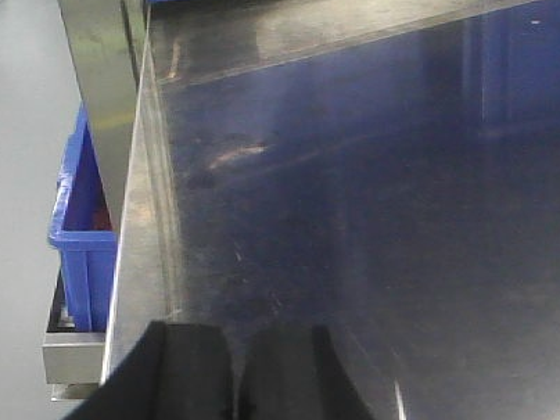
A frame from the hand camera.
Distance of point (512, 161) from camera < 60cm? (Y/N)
Y.
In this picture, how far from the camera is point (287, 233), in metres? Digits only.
0.303
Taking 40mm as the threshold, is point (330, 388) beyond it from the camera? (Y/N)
Y.
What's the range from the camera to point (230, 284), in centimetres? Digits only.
27.2
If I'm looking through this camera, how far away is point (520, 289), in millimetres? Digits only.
277
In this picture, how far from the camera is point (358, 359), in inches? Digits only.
9.7
